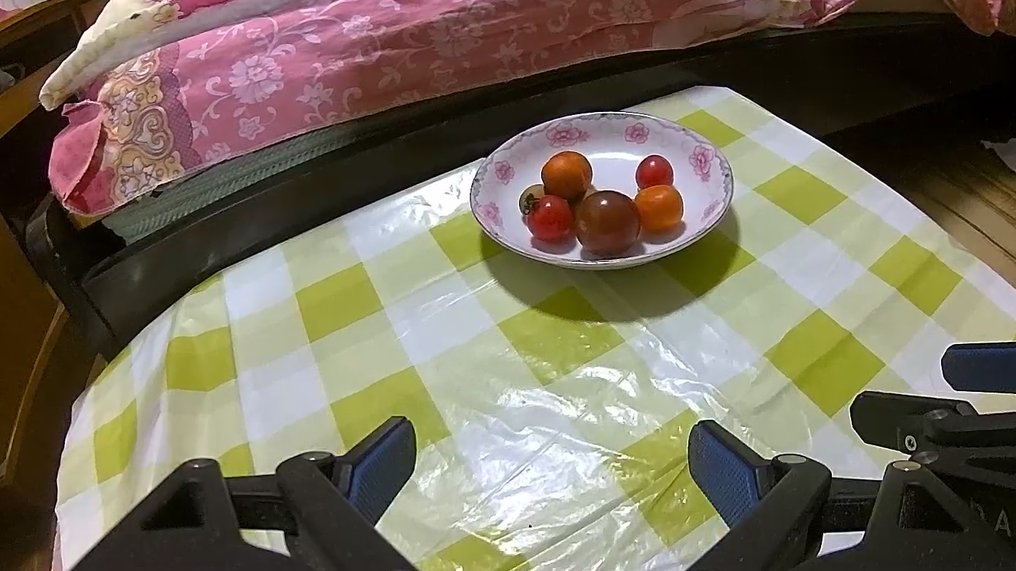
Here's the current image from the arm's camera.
Between the white floral bowl located at <615, 141> and the orange located at <659, 202>, which one has the shorter length in reality?
orange
If the dark fruit located at <607, 225> marks the destination, how far should the white floral bowl located at <615, 141> travel left/right, up/down and forward/back as the camera sees it? In mm, please. Use signs: + is right and down and forward.
-18, 84, -97
For the orange located at <659, 202> to reach the location of the dark fruit located at <607, 225>, what distances along the camera's left/right, up/down and forward/back are needed? In mm, please. Count right and down and forward as positive.
-36, 18, -15
